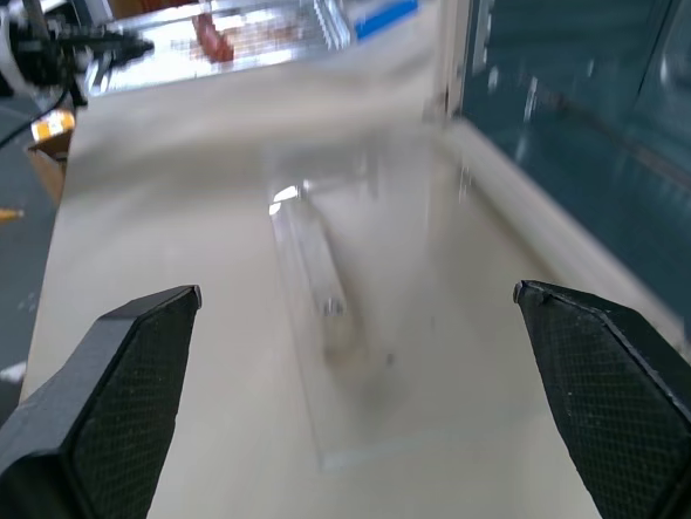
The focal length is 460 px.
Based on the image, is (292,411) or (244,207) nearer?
(292,411)

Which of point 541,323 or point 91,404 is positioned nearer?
point 91,404

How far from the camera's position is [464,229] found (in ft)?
0.99

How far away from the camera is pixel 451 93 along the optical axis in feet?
1.12

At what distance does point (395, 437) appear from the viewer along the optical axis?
195mm

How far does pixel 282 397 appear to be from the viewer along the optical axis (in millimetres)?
214

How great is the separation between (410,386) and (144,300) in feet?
0.50

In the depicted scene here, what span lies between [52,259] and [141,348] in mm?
283

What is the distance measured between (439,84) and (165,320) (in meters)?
0.31

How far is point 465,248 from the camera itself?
0.939 feet

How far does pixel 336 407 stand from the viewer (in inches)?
8.21

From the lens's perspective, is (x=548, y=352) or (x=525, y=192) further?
(x=525, y=192)

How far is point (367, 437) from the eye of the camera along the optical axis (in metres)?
0.20

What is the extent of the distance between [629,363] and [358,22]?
0.53 metres

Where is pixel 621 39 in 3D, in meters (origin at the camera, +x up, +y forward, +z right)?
(0.170, 0.354, 0.212)

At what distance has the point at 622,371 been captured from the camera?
0.223ft

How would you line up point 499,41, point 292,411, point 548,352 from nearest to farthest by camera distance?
point 548,352 < point 292,411 < point 499,41

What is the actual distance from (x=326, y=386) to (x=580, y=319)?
155mm

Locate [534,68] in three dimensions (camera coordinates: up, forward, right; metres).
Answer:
(0.145, 0.348, 0.143)

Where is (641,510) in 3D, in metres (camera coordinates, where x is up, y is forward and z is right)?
(-0.035, 0.064, 0.041)

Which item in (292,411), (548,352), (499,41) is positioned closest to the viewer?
(548,352)

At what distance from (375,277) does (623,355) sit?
0.668 ft

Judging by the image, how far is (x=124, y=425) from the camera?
65 mm
